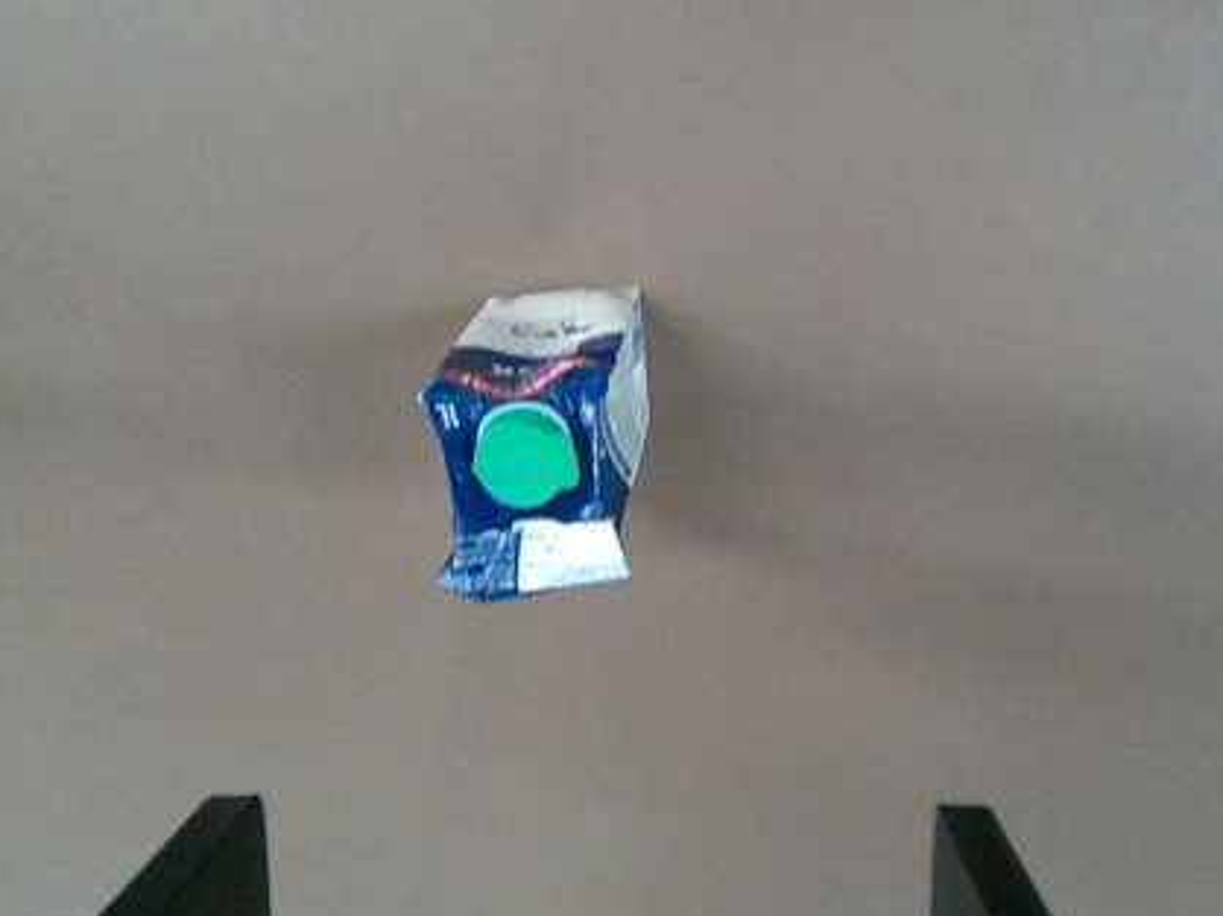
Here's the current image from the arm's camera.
Input: Width across the green cap, please.
Options: 0.7 in | 1.3 in
Output: 1.3 in
Input: what depth is the green cap at
Options: 14.7 in | 53.9 in | 28.2 in
Output: 14.7 in
